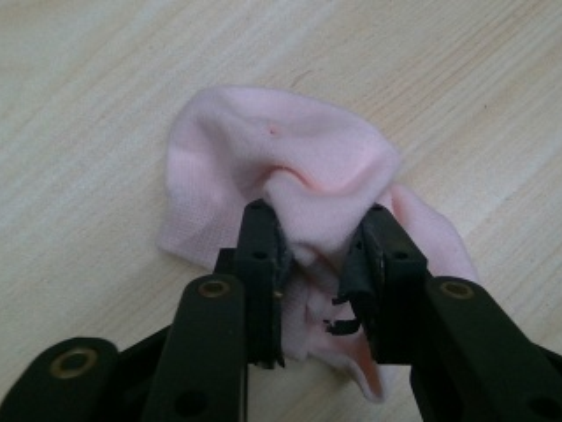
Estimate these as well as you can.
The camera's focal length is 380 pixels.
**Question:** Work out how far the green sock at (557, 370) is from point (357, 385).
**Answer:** Not visible

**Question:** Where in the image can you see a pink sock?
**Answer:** (295, 167)

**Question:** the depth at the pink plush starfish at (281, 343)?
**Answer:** No pink plush starfish visible

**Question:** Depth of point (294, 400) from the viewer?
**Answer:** Approx. 4.4 inches

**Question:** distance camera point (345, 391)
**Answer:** Approx. 4.4 inches

